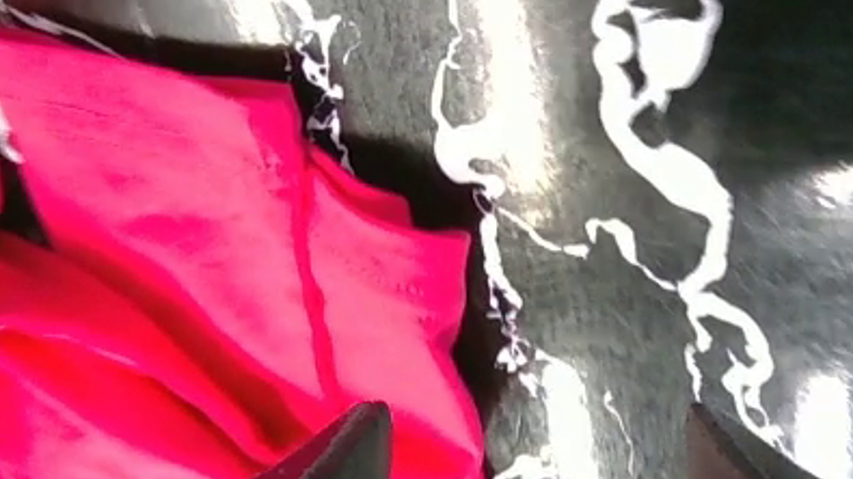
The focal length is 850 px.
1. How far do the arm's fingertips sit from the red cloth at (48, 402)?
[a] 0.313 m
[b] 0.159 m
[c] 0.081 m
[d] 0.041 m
b
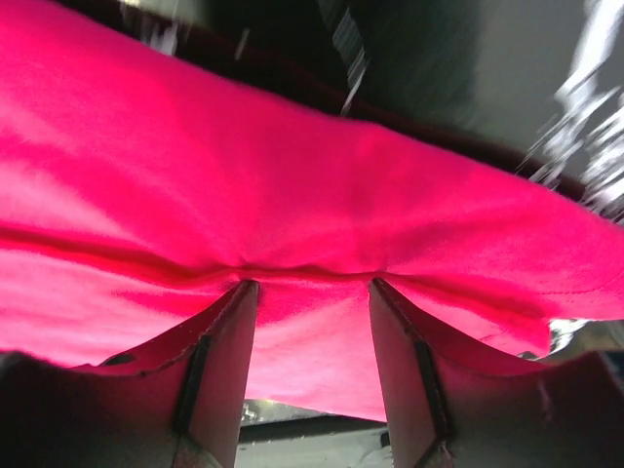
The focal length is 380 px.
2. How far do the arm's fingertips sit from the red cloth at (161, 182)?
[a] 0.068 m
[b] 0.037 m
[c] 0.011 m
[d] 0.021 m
a
